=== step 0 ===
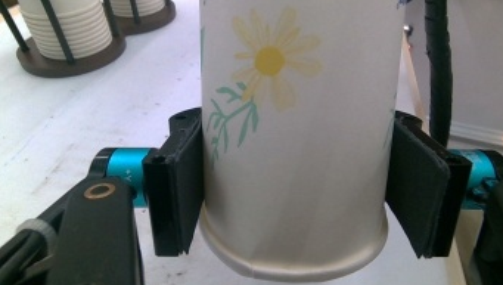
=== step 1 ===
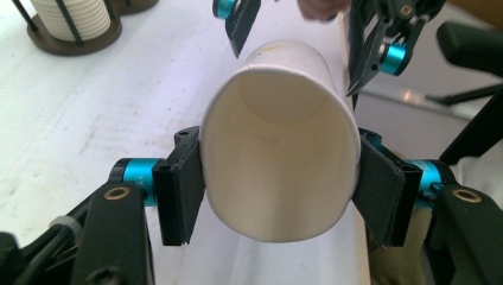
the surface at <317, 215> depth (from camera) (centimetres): 9.9
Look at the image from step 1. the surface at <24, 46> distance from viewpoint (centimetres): 31.7
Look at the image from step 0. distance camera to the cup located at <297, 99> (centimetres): 7.2
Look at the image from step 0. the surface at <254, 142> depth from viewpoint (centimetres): 7.8
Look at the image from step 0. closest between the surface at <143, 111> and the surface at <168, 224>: surface at <168, 224>
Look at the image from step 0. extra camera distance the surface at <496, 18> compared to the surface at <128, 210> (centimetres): 178.0
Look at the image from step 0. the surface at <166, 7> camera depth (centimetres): 41.8
